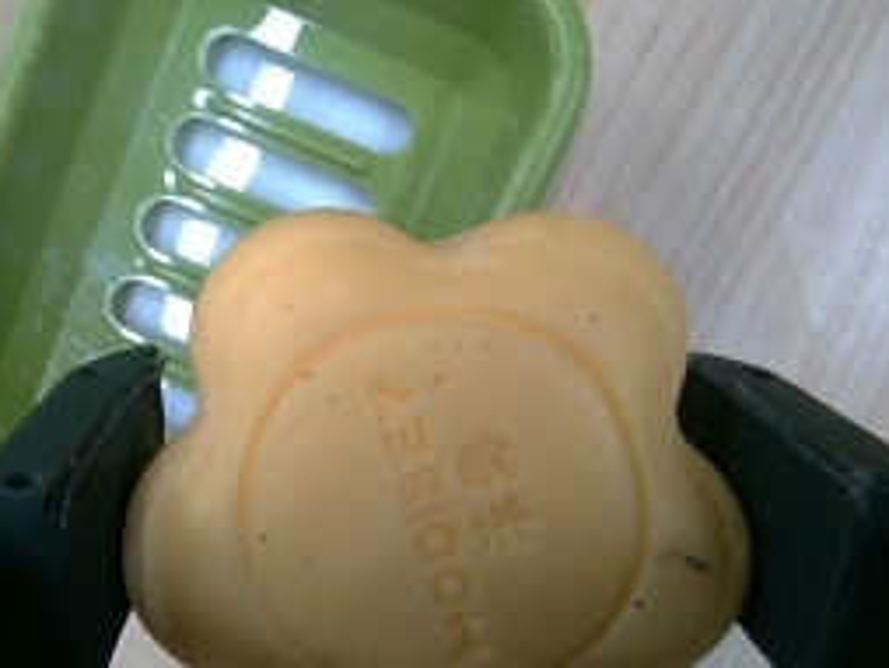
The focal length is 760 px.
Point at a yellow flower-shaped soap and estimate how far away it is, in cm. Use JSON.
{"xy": [435, 540], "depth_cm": 6.4}
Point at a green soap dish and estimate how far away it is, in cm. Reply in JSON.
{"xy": [218, 99], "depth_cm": 15.0}
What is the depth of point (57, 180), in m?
0.143
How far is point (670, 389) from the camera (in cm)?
6.9
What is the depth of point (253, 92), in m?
0.150
